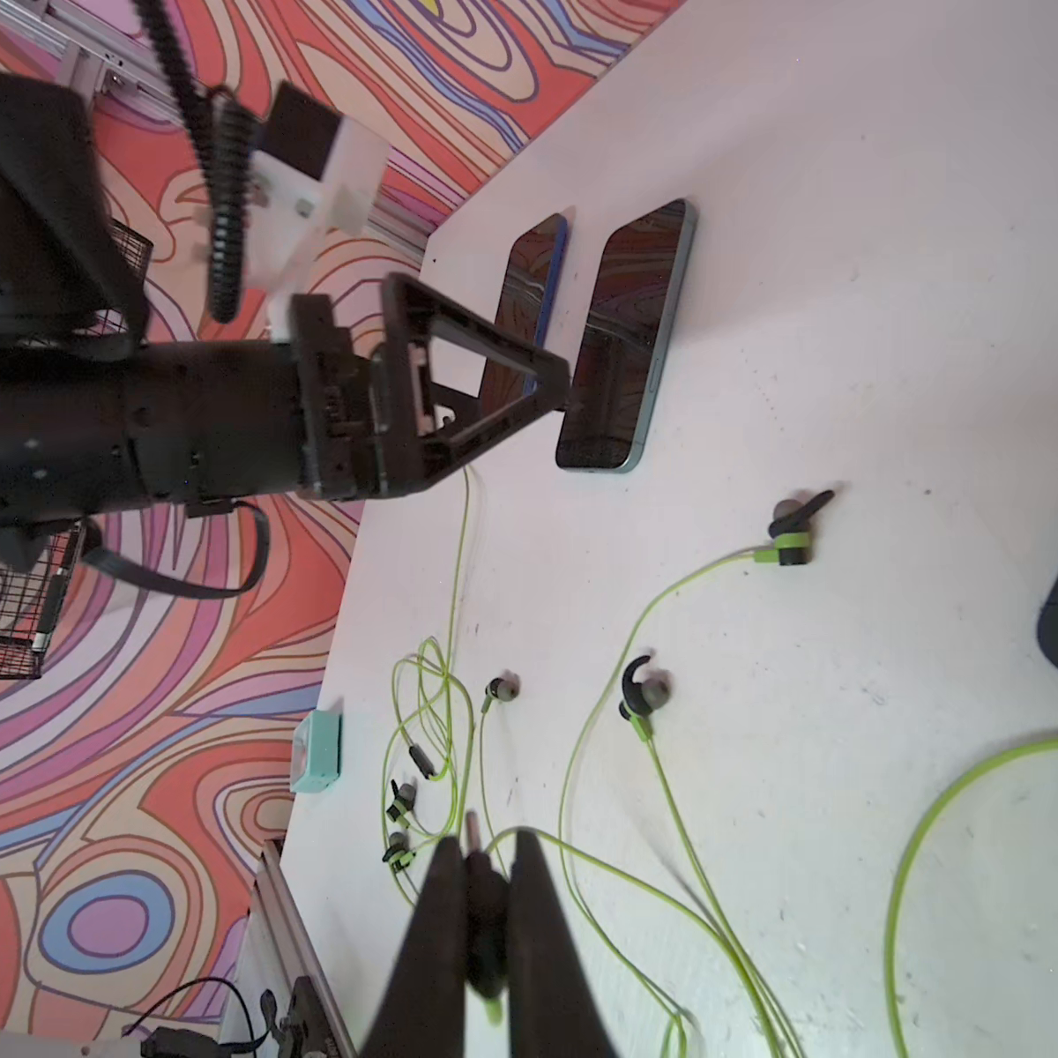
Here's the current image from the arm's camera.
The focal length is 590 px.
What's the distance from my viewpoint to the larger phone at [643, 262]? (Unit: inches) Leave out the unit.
13.9

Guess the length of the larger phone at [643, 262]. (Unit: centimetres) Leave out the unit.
15.5

